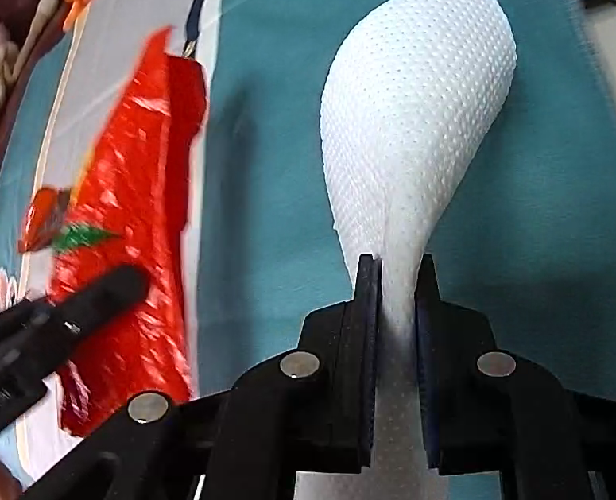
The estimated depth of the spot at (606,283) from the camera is 6.1 inches.
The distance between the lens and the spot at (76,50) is 24.3 inches.
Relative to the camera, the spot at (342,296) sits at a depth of 8.7 inches.
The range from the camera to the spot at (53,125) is 23.2 inches.
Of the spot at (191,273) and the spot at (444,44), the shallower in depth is the spot at (444,44).
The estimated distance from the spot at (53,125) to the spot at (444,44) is 24.2 inches.
